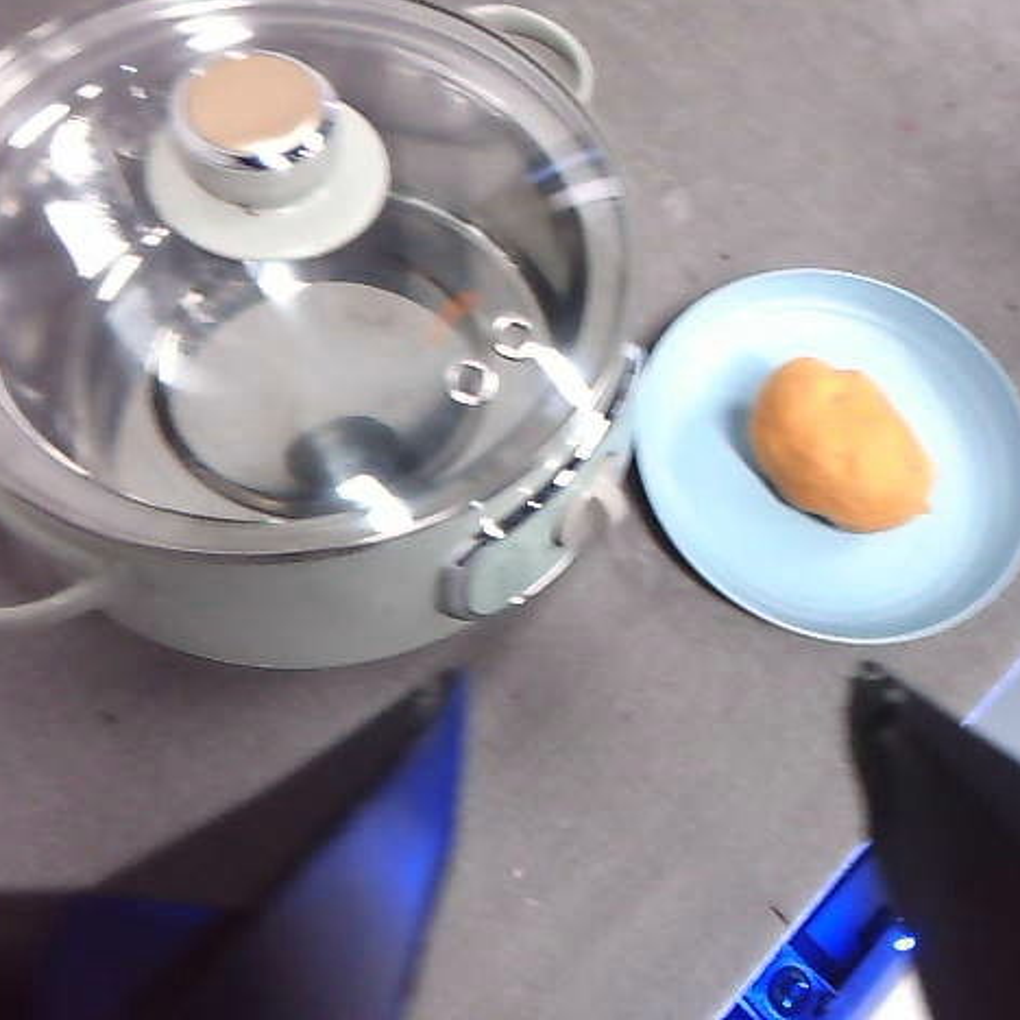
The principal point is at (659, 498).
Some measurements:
- Give the 3D coordinates of the lid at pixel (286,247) relative to the camera origin, in metres, with the axis convention x right, y down, z forward.
= (-0.114, -0.077, 0.304)
